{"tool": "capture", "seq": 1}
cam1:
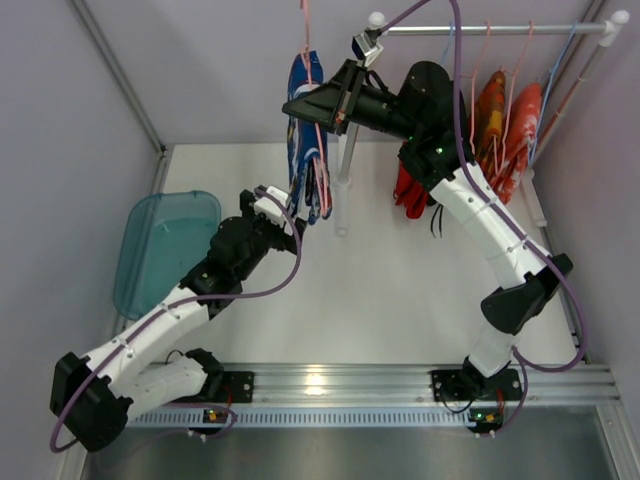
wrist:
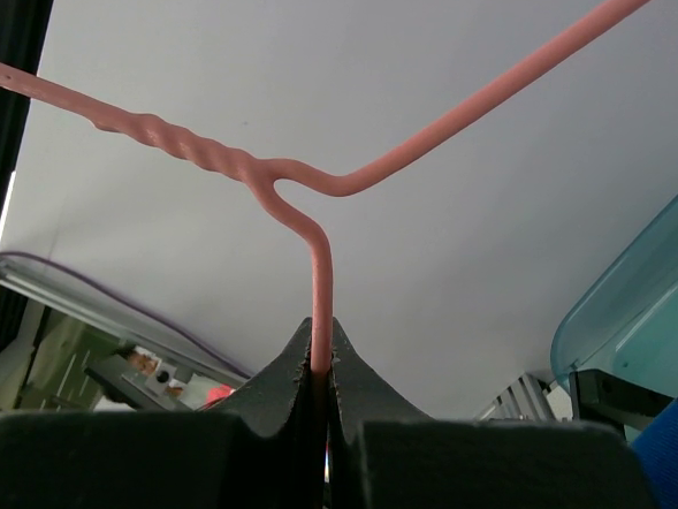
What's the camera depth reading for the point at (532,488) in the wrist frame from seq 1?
around 3.1 centimeters
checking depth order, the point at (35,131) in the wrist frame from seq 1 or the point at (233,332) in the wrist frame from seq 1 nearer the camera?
the point at (35,131) in the wrist frame from seq 1
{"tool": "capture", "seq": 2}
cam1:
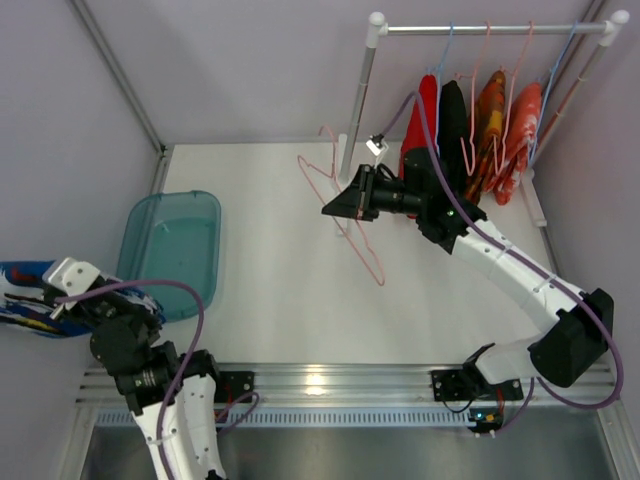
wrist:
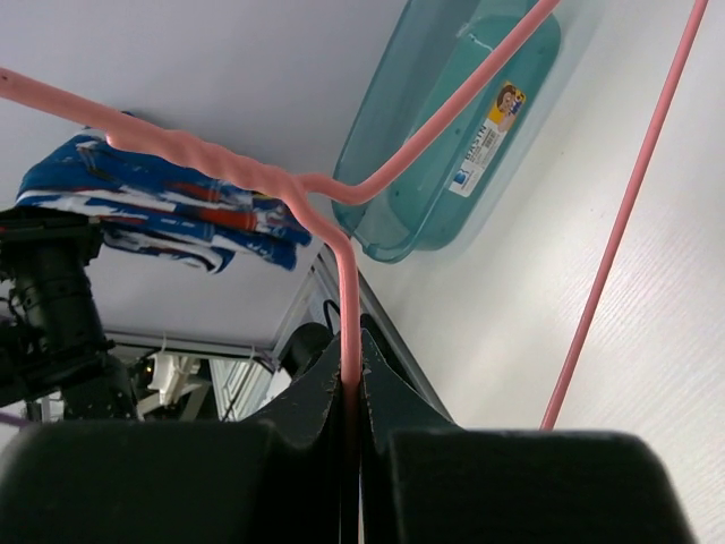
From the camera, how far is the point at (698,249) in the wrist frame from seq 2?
around 34.2 centimeters
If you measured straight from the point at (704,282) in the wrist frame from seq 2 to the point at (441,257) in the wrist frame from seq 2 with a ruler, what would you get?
around 29.1 centimeters
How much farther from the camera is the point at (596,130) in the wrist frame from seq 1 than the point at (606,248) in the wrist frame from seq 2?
21.9 centimeters
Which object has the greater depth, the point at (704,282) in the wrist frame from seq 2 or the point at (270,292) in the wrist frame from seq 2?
the point at (270,292) in the wrist frame from seq 2
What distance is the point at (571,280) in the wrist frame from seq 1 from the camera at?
around 73.2 centimeters
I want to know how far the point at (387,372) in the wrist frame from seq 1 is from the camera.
around 84.5 centimeters
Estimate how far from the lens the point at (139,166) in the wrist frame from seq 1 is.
around 68.0 centimeters
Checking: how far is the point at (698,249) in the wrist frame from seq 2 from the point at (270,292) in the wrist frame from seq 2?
around 67.2 centimeters
